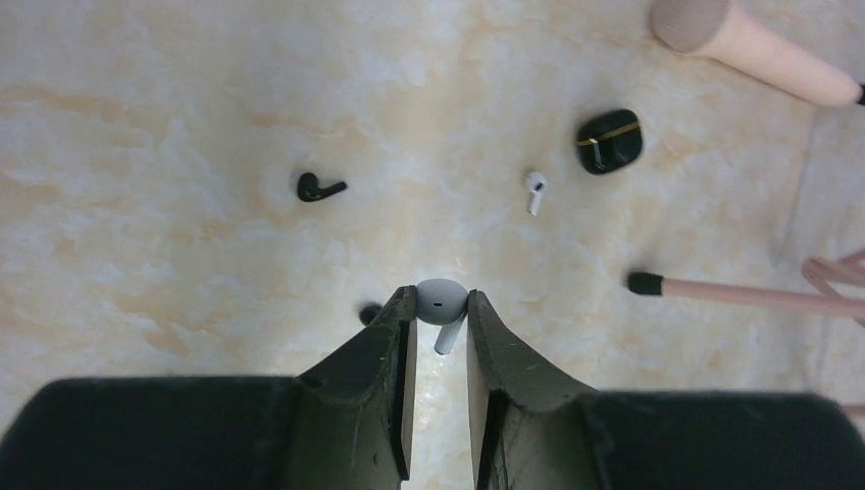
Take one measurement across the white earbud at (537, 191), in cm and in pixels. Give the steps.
Real size: about 2.8 cm
Edges: (535, 171), (539, 208)
Size in pixels = sqrt((539 - 535)^2 + (208 - 171)^2) = 37 px
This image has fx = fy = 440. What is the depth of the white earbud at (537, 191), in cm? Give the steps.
Depth = focal length * real size / size in pixels = 440 * 2.8 / 37 = 33.3 cm
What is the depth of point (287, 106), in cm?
27.1
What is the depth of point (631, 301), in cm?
37.9
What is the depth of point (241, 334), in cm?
27.9
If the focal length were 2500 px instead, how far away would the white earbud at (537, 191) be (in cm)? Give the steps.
Depth = focal length * real size / size in pixels = 2500 * 2.8 / 37 = 189.2 cm
